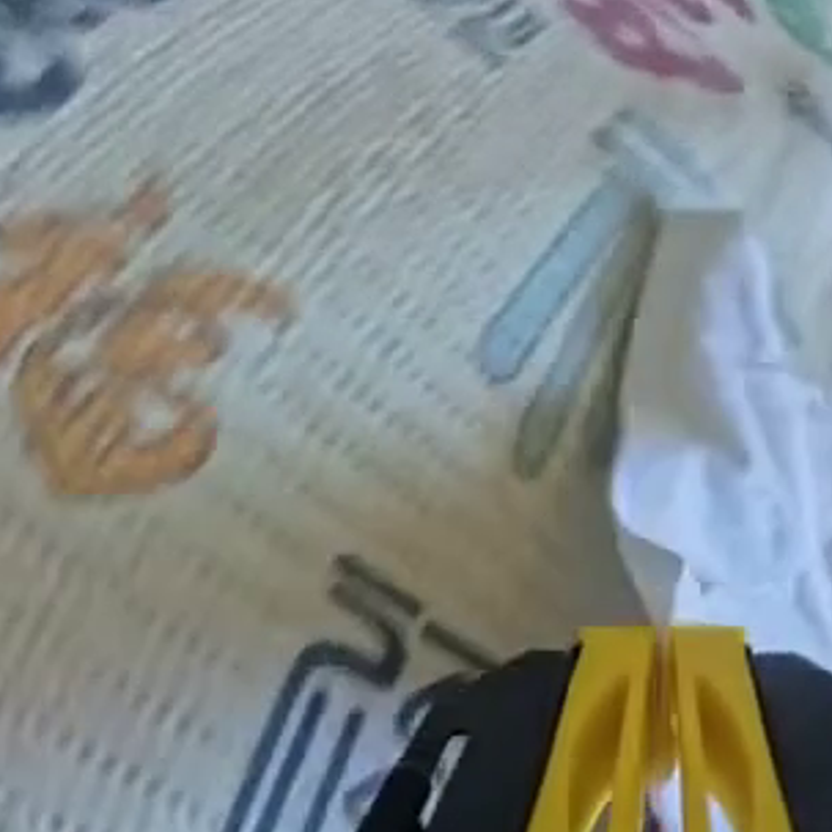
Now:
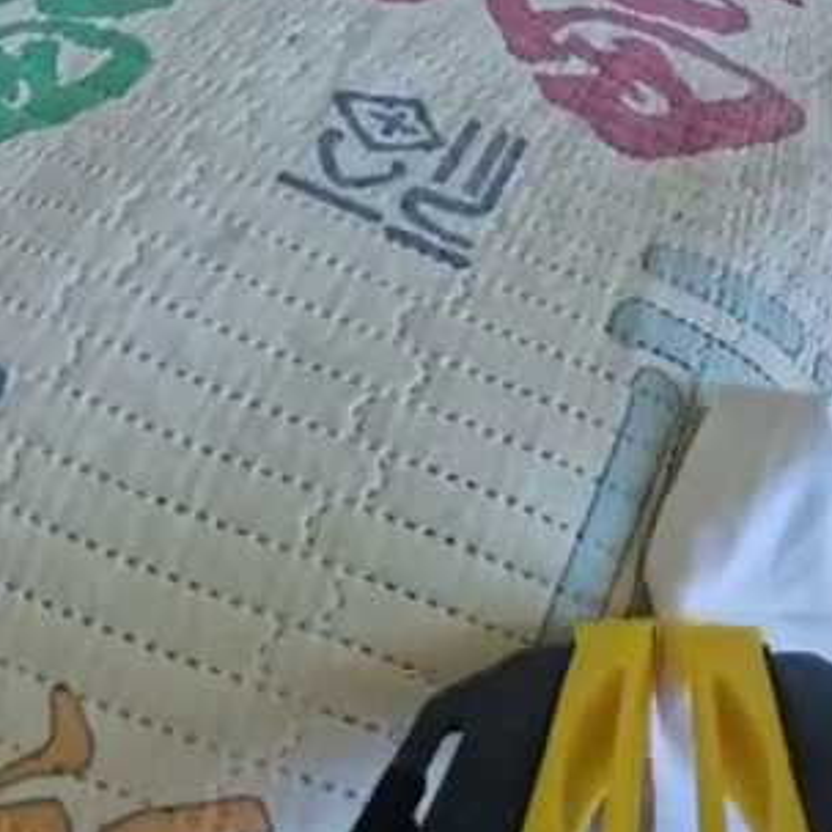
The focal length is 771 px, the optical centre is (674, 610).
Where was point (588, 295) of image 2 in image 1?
[580, 116]
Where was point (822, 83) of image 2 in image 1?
[760, 74]
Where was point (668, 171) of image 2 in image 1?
[642, 78]
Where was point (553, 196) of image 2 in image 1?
[561, 58]
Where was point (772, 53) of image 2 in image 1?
[726, 44]
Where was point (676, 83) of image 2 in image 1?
[653, 34]
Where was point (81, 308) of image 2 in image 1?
out of view
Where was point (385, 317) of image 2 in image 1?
[442, 72]
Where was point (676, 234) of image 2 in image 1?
[644, 110]
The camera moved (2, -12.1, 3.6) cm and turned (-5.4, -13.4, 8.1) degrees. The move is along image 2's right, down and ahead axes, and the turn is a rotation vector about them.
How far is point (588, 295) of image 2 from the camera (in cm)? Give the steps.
Same point in image 1: (580, 116)
Lens distortion: too large to triangulate
Depth ≈ 21.7 cm
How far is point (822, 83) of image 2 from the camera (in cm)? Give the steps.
Same point in image 1: (760, 74)
Lens distortion: too large to triangulate
Depth ≈ 32.7 cm
